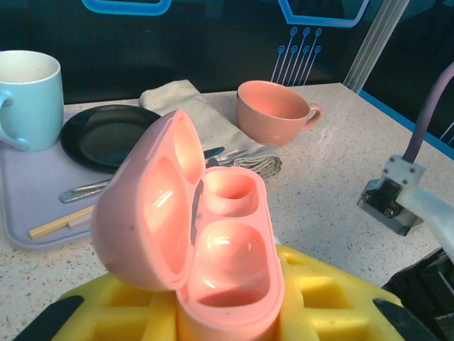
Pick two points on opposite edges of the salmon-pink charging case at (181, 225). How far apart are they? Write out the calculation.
Physical size ≈ 4.2 cm
Edge pixels: (118, 171), (279, 309)
Apparent size = sqrt((279 - 118)^2 + (309 - 171)^2) = 212 px
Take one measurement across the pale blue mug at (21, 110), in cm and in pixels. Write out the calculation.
Physical size ≈ 12.0 cm
Edge pixels: (15, 50), (26, 150)
Apparent size = sqrt((26 - 15)^2 + (150 - 50)^2) = 101 px
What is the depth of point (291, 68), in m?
0.69
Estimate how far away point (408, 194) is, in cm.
20.5
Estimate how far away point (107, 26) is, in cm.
44.7
